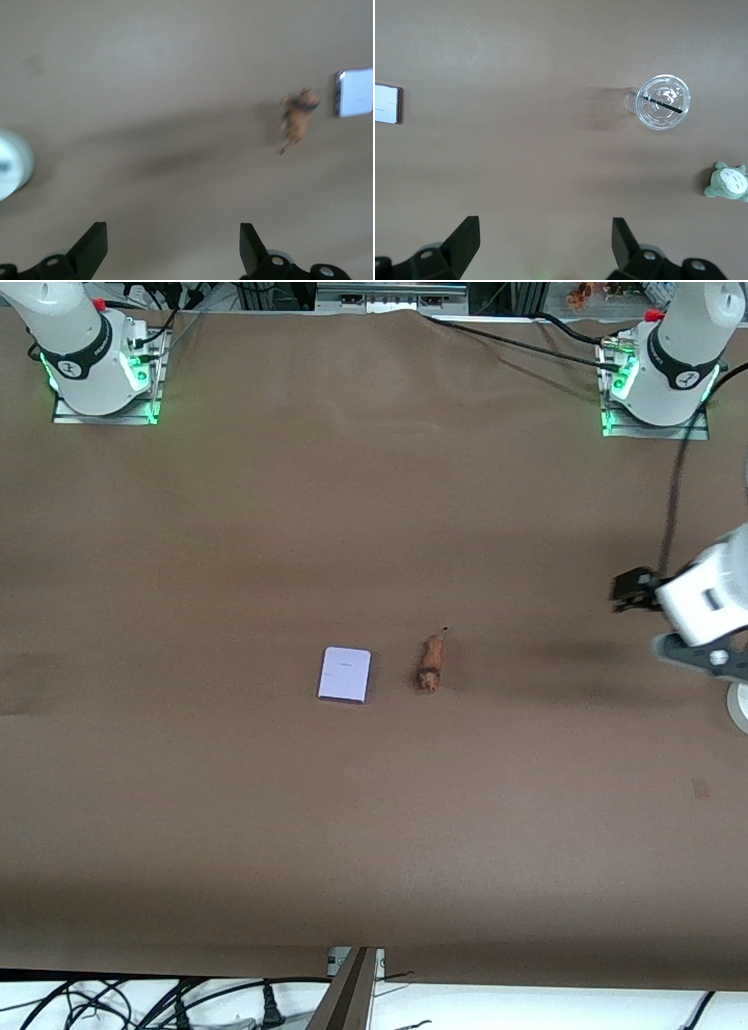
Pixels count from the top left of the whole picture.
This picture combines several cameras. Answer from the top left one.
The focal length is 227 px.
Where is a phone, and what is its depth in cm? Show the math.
Pixel: (355, 93)
Edge pixels: (353, 69), (353, 116)
Span in pixels = 116 − 69 = 47 px
Actual span ≈ 9.1 cm
Distance = focal length × actual span ÷ span in pixels = 227 × 9.1 ÷ 47 = 44.0 cm
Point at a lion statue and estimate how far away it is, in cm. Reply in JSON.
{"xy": [299, 117], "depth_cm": 40.1}
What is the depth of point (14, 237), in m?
0.43
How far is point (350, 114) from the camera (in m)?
0.45
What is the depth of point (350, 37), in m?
0.42
